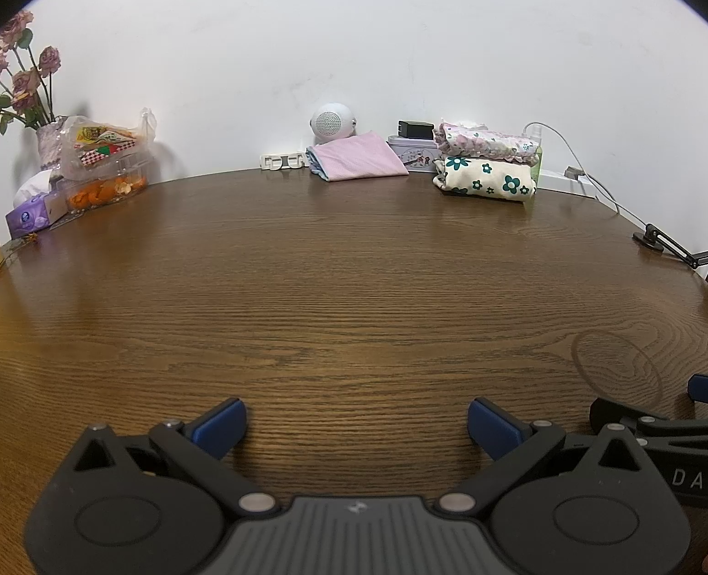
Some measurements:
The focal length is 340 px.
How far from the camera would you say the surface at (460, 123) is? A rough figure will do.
62 cm.
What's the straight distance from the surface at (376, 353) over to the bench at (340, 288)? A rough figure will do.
7 cm.
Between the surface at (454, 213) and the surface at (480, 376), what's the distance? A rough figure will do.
28 cm.
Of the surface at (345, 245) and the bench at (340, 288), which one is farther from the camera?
The surface at (345, 245).
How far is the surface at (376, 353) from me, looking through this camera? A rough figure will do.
19 cm.
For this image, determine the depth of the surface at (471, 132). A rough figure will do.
43 cm.
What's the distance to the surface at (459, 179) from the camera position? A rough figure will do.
45 cm.
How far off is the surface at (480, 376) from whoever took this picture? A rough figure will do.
17 cm.
